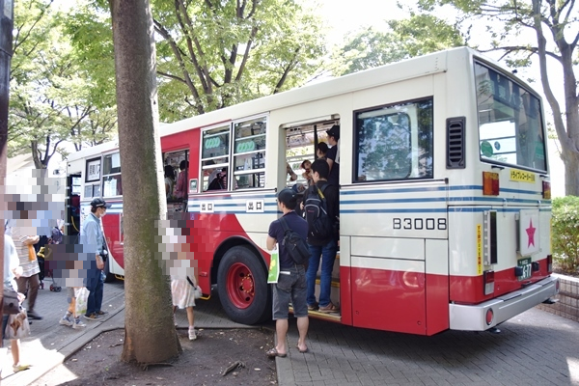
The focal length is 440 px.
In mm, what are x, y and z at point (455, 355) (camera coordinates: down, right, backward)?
(1797, 1839, -4875)

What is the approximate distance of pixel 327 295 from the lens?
208 inches

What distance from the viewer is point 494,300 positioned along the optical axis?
4.32m

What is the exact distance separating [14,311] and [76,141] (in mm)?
19442

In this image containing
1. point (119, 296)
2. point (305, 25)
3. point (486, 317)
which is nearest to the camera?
point (486, 317)

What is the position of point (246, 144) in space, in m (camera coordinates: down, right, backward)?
(-0.70, -0.62, -6.36)

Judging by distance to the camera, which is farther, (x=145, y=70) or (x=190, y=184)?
(x=190, y=184)

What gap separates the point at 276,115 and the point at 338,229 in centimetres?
174

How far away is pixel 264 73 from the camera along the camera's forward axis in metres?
14.2

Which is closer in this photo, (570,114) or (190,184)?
(190,184)

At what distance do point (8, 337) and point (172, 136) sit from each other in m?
4.14

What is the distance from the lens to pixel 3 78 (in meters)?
2.89

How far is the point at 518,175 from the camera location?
4.94m

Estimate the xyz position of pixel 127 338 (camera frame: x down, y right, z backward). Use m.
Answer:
(1.56, -1.73, -4.73)

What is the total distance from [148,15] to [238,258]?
3.30 m

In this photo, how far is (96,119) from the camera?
22.8 meters

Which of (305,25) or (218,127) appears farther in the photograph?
(305,25)

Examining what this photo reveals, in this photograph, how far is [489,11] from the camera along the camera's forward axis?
430 inches

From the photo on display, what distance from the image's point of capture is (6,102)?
2896 mm

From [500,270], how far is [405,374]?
1.43 metres

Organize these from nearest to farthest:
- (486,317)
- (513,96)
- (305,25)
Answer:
(486,317) → (513,96) → (305,25)

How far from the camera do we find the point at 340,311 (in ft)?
16.6

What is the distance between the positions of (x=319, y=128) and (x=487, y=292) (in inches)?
149
